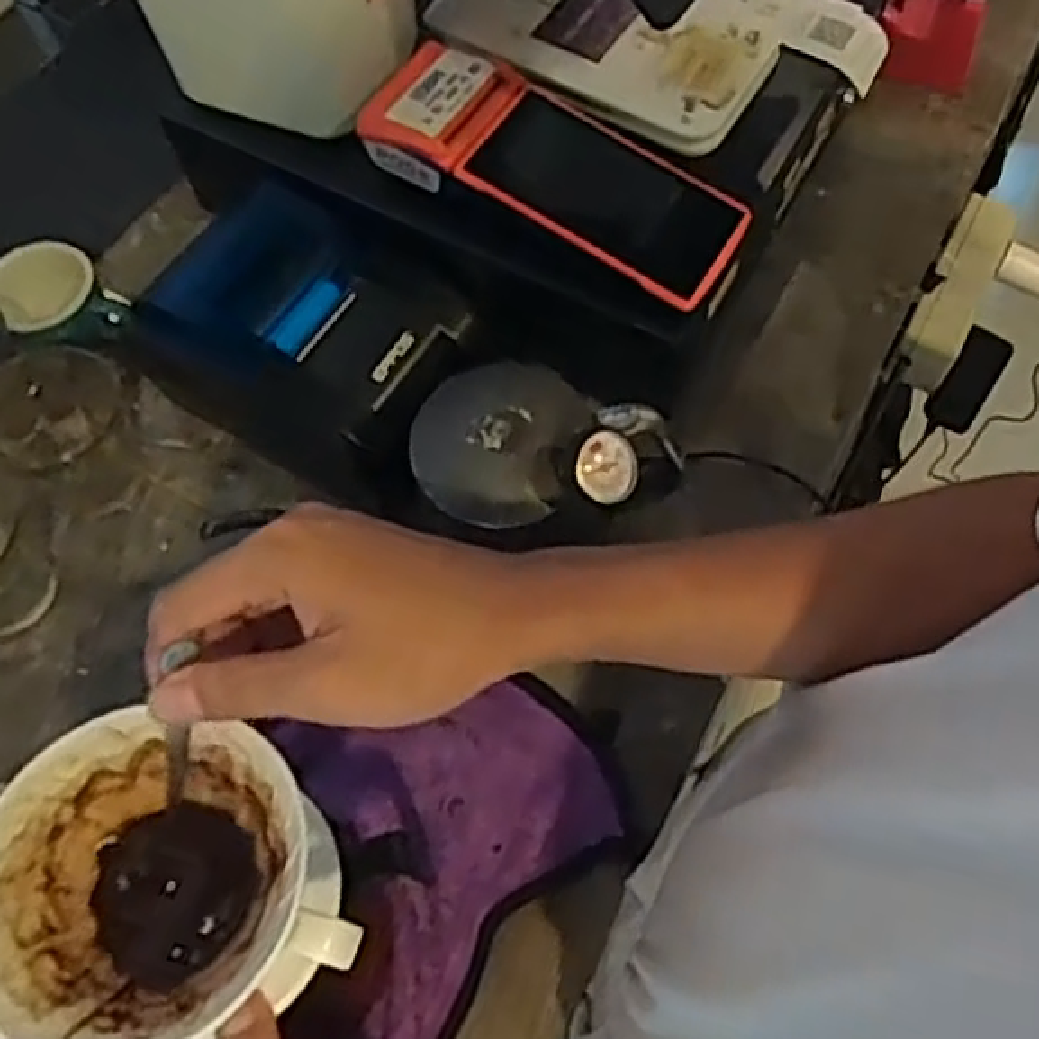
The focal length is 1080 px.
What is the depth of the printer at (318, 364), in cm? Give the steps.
Opposite edges: (135, 302), (409, 474)
Actual span ≈ 19.2 cm
Span in pixels = sqrt((409 - 135)^2 + (474 - 302)^2) = 324 px
Distance from the camera = focal length * actual span / span in pixels = 1080 * 19.2 / 324 = 64.0 cm
